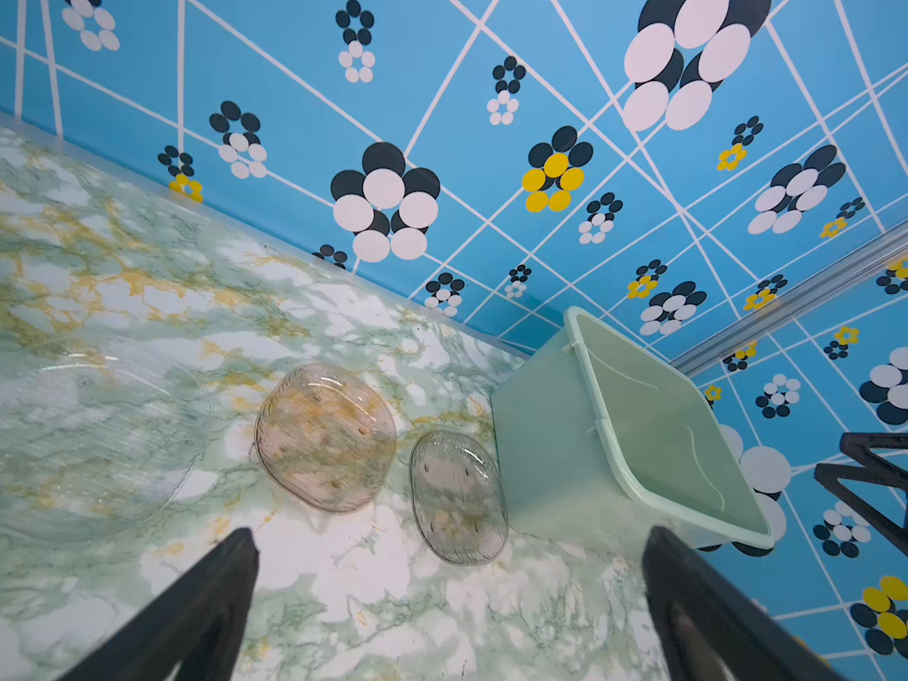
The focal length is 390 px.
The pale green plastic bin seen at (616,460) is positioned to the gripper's right.
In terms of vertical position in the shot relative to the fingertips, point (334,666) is further down.
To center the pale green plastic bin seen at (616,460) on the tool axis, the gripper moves 17.7cm right and 20.4cm down.
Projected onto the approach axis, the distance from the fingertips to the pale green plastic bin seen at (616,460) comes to 23.5cm.
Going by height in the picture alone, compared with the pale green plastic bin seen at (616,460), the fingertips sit lower.
